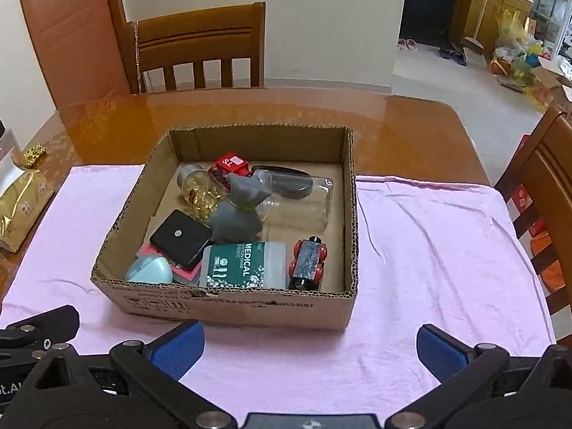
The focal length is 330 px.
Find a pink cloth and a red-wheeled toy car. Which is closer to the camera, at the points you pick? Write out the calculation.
Pink cloth: pixel (429, 255), depth: about 37.8 cm
Red-wheeled toy car: pixel (307, 263), depth: about 30.0 cm
Comparison: 30.0 < 37.8
Answer: red-wheeled toy car
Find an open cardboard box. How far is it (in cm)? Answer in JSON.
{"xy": [234, 308], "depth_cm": 28.4}
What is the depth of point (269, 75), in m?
2.003
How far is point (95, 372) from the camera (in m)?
0.075
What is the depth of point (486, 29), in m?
2.575
